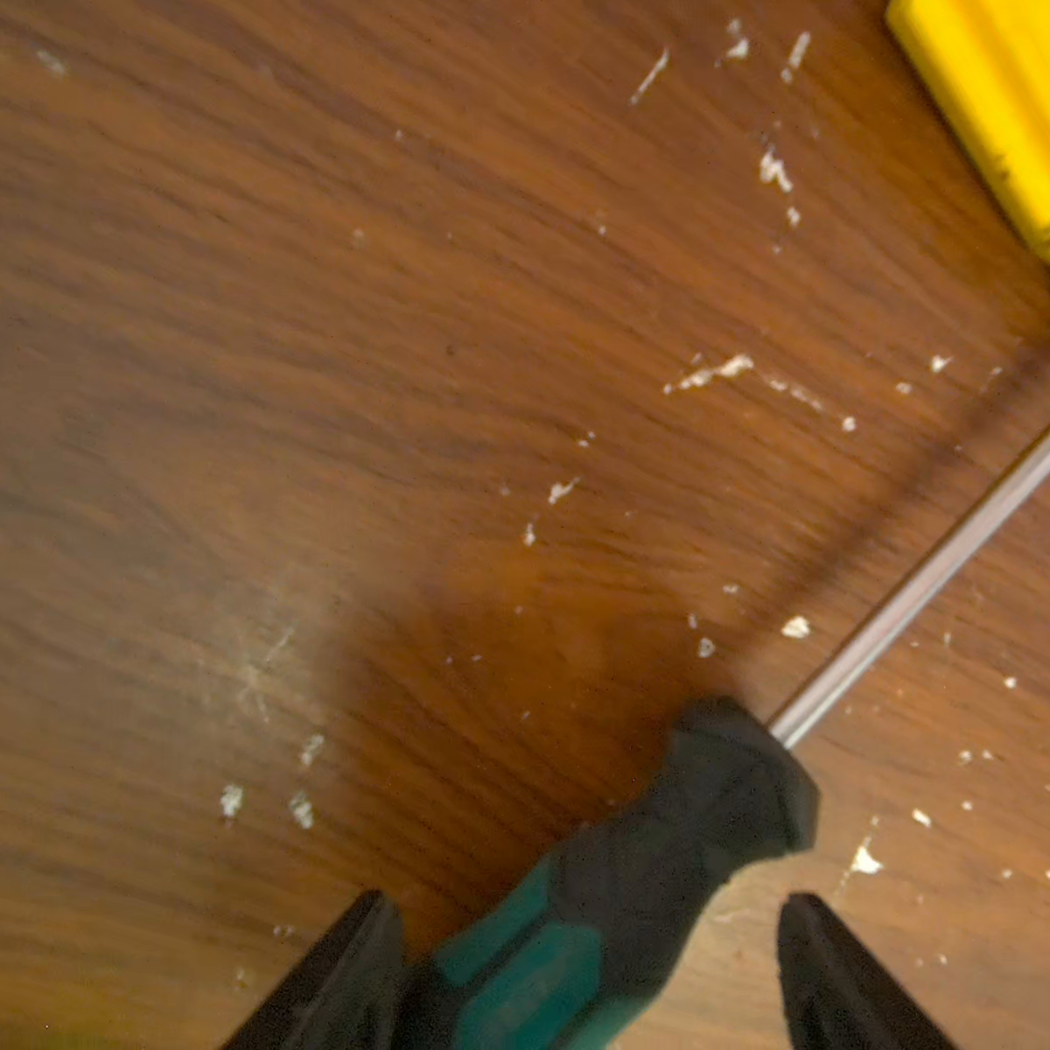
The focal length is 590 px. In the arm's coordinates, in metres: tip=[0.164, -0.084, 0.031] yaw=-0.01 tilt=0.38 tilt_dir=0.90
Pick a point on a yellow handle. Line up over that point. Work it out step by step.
Yellow handle: at (1004, 56)
Where the gripper would land: (561, 835)
Offset right in the picture ≈ 0.068 m
Offset up in the picture ≈ 0.123 m
Picture right, in the arm's axes = (cos(yaw), sin(yaw)) = (cos(-0.01), sin(-0.01)) = (1.000, -0.010)
Picture up, in the arm's axes = (-sin(yaw), cos(yaw)) = (0.010, 1.000)
Move = offset right × picture right + offset up × picture up = 0.068 × (1.000, -0.010) + 0.123 × (0.010, 1.000) = (0.069, 0.122) m
New position = tip + move = (0.164, -0.084) + (0.069, 0.122) = (0.233, 0.038) m
Distance to move = √(0.069² + 0.122²) = 0.140 m
Lined up to begin with (within 0.02 m)? 0.140 ≥ 0.02, so no
